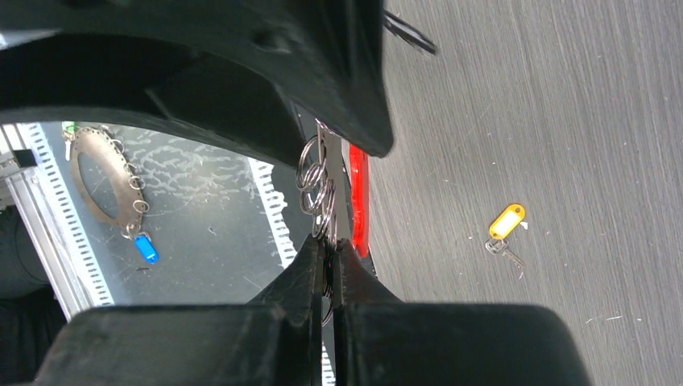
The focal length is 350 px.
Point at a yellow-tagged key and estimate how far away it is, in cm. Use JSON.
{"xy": [511, 217], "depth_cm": 41.0}
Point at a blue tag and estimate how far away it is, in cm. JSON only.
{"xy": [143, 243], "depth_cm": 54.5}
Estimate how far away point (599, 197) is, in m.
0.387
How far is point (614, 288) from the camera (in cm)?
40.4
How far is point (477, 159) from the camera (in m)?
0.409
